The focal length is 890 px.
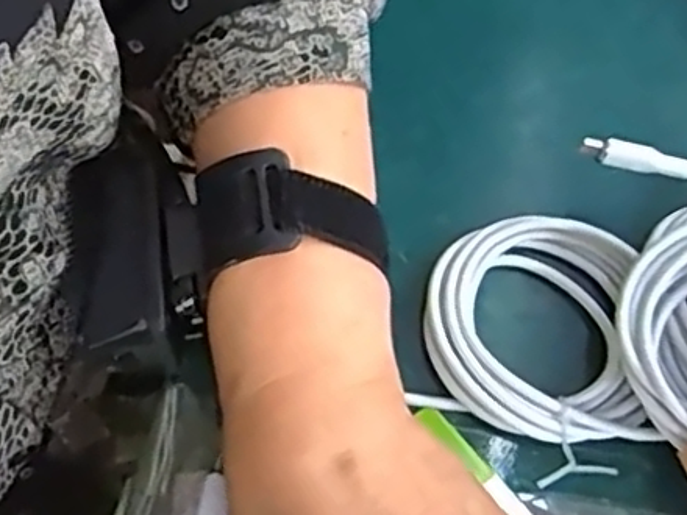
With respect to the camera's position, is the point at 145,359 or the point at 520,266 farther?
the point at 520,266

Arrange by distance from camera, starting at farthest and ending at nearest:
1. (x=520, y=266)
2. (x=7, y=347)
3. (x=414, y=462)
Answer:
(x=520, y=266) → (x=7, y=347) → (x=414, y=462)

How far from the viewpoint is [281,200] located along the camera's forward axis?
26.8 cm

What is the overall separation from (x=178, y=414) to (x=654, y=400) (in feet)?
0.523

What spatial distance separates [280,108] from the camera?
0.926ft

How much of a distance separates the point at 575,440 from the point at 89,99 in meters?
0.193

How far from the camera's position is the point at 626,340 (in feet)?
0.953

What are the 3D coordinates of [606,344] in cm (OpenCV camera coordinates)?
(9.2, 3.0, 31.1)

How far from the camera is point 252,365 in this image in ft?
0.863

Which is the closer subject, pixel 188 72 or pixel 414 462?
pixel 414 462

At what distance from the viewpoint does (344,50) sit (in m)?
0.298

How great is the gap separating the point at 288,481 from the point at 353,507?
0.066 feet

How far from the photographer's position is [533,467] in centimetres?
29.8

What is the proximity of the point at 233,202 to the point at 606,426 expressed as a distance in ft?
0.469

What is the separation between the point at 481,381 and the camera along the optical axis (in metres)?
0.302

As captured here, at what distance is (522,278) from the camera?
0.326 meters

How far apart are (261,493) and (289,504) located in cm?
1.2

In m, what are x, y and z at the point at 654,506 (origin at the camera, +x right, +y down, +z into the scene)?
(0.104, 0.083, 0.296)

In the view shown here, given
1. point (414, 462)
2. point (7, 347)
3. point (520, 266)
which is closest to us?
point (414, 462)

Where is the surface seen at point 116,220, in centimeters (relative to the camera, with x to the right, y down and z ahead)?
(-9.2, -1.5, 36.0)

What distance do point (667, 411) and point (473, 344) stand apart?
0.066 m

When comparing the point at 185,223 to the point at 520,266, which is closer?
the point at 185,223

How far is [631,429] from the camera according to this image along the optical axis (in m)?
0.293
